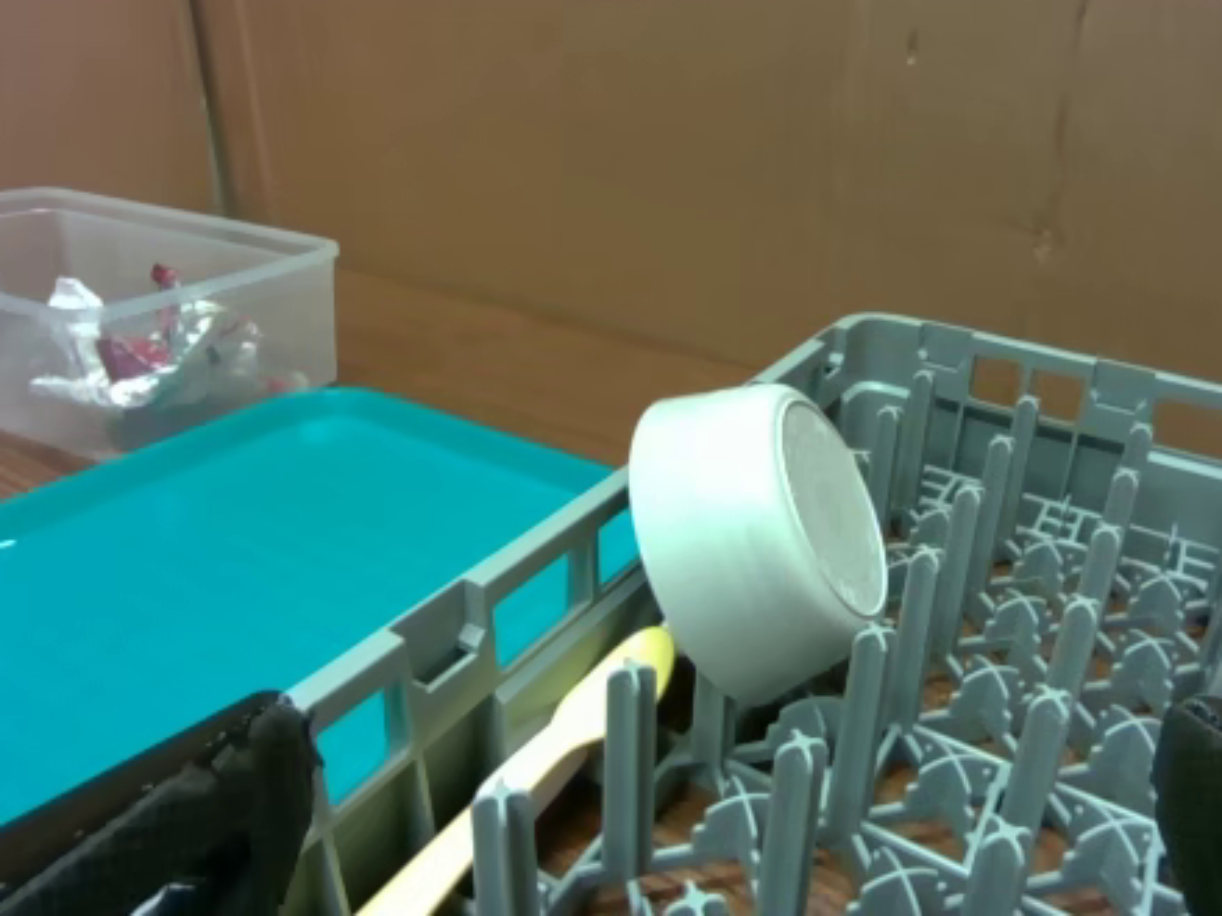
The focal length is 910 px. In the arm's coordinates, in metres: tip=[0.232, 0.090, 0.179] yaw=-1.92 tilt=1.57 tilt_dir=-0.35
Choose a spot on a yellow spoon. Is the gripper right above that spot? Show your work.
Yellow spoon: pixel (538, 767)
Where the gripper would land: below the picture
Gap right in the picture ≈ -0.050 m
Gap up in the picture ≈ 0.130 m
Picture right, in the arm's axes = (cos(yaw), sin(yaw)) = (cos(-1.92), sin(-1.92)) = (-0.342, -0.940)
Picture up, in the arm's axes = (-sin(yaw), cos(yaw)) = (0.940, -0.342)
Move = gap right × picture right + gap up × picture up = -0.050 × (-0.342, -0.940) + 0.130 × (0.940, -0.342) = (0.139, 0.003) m
New position = tip + move = (0.232, 0.090) + (0.139, 0.003) = (0.371, 0.093) m
Length of the move = √(0.139² + 0.003²) = 0.139 m
Lined up (within 0.02 m)? 0.139 ≥ 0.02, so no
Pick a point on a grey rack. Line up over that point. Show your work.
Grey rack: pixel (1109, 555)
Where the gripper would land: below the picture
Gap right in the picture ≈ 0.171 m
Gap up in the picture ≈ 0.260 m
Picture right, in the arm's axes = (cos(yaw), sin(yaw)) = (cos(-1.92), sin(-1.92)) = (-0.342, -0.940)
Picture up, in the arm's axes = (-sin(yaw), cos(yaw)) = (0.940, -0.342)
Move = gap right × picture right + gap up × picture up = 0.171 × (-0.342, -0.940) + 0.260 × (0.940, -0.342) = (0.186, -0.250) m
New position = tip + move = (0.232, 0.090) + (0.186, -0.250) = (0.418, -0.160) m
Length of the move = √(0.186² + (-0.250)²) = 0.312 m
Lined up to begin with (within 0.02 m)? 0.312 ≥ 0.02, so no
